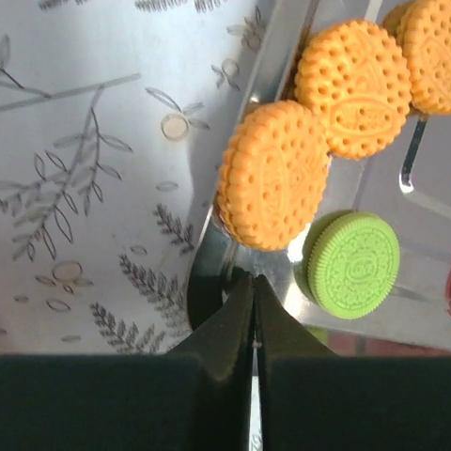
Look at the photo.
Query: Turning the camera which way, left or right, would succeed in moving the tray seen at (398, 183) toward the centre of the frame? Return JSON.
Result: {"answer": "right"}
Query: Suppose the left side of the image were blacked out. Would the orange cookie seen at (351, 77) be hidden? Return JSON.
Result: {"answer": "no"}
